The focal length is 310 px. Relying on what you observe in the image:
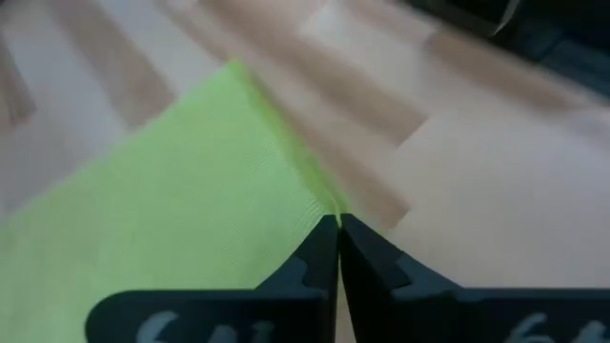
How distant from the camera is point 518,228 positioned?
0.127 meters

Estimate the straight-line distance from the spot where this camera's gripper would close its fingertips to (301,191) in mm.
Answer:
48

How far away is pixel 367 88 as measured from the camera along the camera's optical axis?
0.174m

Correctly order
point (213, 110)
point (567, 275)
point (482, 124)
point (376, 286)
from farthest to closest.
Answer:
point (213, 110) > point (482, 124) > point (567, 275) > point (376, 286)

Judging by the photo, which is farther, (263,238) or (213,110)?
(213,110)

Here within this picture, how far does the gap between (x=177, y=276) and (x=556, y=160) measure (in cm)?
18.3

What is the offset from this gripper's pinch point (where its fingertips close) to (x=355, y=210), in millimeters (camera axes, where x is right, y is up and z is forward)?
(13, 2, 37)

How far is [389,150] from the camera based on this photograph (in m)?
0.155

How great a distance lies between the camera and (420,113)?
16.0 centimetres

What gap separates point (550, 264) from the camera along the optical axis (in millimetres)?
120

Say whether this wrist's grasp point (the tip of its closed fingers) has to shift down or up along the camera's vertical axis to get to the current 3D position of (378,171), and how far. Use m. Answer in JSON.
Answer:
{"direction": "up", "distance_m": 0.021}

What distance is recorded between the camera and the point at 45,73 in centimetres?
26.0

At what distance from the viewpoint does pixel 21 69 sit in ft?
0.893

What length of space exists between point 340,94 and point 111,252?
0.154 meters

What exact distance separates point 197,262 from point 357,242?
0.100 meters

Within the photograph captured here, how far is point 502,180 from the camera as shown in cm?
13.7

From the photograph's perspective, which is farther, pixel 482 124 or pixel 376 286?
pixel 482 124

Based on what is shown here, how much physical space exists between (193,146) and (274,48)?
8.5cm

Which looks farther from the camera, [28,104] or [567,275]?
[28,104]

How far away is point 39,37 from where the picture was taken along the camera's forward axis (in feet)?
0.949

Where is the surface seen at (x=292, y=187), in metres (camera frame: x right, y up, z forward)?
(-0.008, -0.006, 0.157)

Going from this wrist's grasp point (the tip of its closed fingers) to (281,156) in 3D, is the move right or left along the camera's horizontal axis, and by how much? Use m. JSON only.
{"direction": "left", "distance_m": 0.024}

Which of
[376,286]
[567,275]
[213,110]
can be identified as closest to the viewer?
[376,286]

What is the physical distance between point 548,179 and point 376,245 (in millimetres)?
103

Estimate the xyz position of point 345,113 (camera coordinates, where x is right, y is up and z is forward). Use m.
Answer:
(0.021, 0.034, 0.171)

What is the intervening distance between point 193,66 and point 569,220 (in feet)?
0.758

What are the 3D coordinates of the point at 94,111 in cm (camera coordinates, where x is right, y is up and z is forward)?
(-15.5, 4.6, 22.3)
